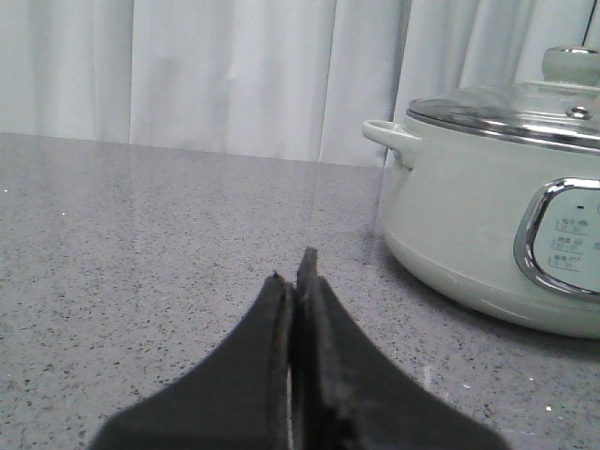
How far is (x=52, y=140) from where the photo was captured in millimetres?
741

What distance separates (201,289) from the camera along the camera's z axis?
0.335m

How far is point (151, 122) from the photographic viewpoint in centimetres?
74.9

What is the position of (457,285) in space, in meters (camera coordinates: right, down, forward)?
(0.109, 0.056, 0.320)

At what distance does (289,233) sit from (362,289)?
4.75 inches

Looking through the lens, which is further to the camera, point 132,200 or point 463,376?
point 132,200

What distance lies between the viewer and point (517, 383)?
0.266 metres

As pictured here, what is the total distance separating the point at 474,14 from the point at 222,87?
0.412 meters

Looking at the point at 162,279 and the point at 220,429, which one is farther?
the point at 162,279

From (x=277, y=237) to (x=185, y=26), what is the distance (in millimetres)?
424

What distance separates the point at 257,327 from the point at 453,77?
0.753 metres

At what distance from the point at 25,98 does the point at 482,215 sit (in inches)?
28.19

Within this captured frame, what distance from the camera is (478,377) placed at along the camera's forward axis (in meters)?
0.268

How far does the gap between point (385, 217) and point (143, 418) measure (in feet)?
1.175

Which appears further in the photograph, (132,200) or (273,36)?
(273,36)

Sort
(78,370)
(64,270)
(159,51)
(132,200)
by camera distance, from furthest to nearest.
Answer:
(159,51), (132,200), (64,270), (78,370)

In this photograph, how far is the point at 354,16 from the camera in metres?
0.709

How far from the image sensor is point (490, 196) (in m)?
0.296

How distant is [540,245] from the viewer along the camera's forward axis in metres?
0.279

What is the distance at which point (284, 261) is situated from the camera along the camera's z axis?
1.292 ft

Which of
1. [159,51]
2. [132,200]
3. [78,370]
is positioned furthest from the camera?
[159,51]

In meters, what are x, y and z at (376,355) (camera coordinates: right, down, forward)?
(0.012, 0.025, 0.076)

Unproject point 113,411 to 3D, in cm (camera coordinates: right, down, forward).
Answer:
(-8.8, 9.7, 21.8)
